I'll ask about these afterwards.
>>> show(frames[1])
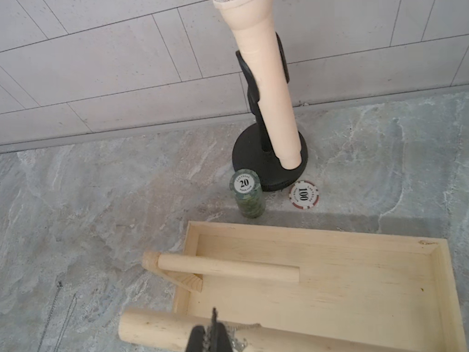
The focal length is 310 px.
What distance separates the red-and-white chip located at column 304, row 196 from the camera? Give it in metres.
Approximately 0.451 m.
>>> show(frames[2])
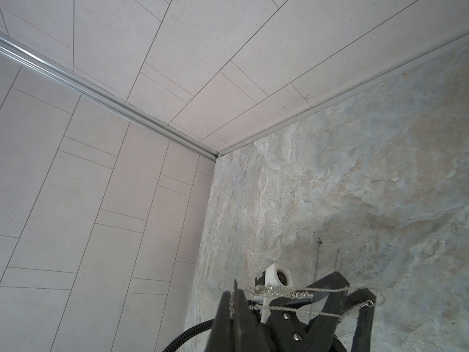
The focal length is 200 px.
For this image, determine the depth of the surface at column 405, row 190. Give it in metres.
Approximately 0.279 m.
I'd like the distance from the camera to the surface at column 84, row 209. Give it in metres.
I'd estimate 0.522 m.
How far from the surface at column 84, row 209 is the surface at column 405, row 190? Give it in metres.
Looks like 0.694 m.
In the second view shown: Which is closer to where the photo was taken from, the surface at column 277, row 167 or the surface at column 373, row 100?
The surface at column 373, row 100 is nearer the lens.
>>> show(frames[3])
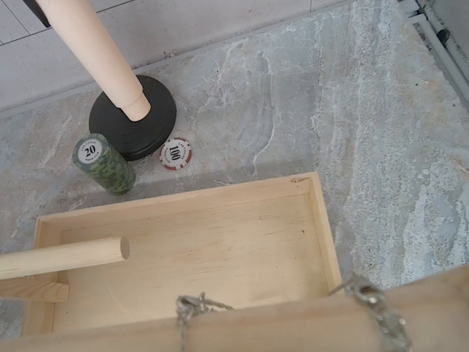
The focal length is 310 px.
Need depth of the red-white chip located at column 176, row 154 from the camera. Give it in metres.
I'd say 0.374 m.
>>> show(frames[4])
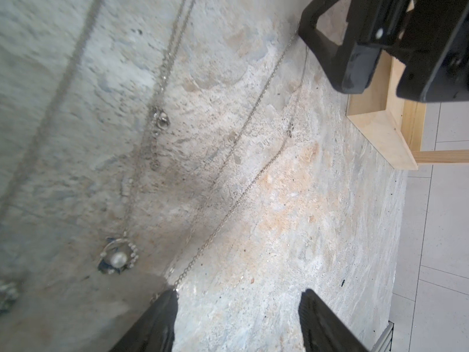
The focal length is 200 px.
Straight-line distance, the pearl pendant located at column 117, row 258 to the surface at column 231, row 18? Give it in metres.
Around 0.129 m, point to point.
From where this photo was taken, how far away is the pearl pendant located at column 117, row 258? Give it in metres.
Roughly 0.080 m from the viewpoint.
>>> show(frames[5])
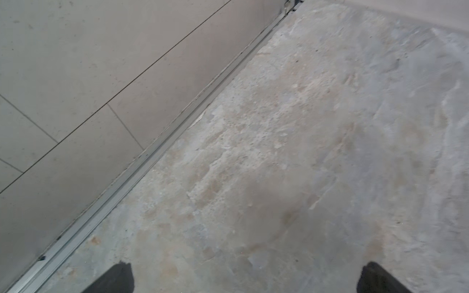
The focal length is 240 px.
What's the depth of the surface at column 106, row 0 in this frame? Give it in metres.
Roughly 0.214 m.
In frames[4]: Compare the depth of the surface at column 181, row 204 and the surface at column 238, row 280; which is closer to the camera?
The nearer one is the surface at column 181, row 204.
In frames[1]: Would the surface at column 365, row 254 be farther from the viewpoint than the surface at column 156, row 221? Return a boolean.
false
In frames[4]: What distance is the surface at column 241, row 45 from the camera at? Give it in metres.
The depth is 0.121 m.
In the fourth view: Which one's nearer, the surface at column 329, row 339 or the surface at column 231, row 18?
The surface at column 329, row 339 is closest.
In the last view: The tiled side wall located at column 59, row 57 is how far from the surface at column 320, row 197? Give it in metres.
I get 0.256 m.
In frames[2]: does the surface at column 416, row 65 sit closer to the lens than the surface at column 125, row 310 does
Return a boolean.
true
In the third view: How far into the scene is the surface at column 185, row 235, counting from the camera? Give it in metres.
About 0.334 m from the camera.
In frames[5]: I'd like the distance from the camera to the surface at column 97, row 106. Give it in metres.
0.255 m, roughly.
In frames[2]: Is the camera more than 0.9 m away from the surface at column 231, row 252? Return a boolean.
false
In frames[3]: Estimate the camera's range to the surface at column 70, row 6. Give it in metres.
0.219 m.
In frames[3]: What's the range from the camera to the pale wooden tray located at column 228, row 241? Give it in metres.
The camera is 0.325 m from the pale wooden tray located at column 228, row 241.
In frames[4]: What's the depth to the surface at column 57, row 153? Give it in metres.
I'd say 0.069 m.
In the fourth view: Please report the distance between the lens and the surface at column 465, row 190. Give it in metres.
About 0.507 m.
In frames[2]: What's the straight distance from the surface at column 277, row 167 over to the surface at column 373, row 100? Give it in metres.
~0.214 m
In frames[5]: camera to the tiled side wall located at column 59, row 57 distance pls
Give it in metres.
About 0.209 m.
